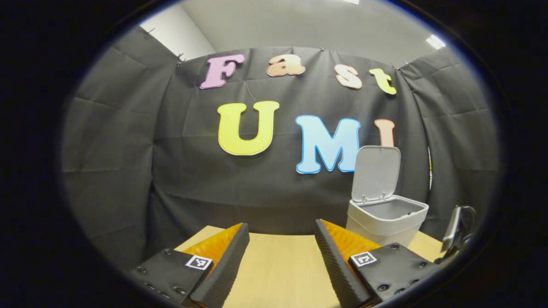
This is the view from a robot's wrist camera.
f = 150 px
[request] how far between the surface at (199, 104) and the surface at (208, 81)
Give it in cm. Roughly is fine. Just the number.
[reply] 20
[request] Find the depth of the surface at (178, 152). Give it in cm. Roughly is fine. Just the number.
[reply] 73
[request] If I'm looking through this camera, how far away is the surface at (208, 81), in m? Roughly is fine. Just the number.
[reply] 0.78
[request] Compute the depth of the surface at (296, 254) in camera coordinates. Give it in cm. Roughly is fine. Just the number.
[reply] 48
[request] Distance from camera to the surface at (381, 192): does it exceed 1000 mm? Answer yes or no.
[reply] no
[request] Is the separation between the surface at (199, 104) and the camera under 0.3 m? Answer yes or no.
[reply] no
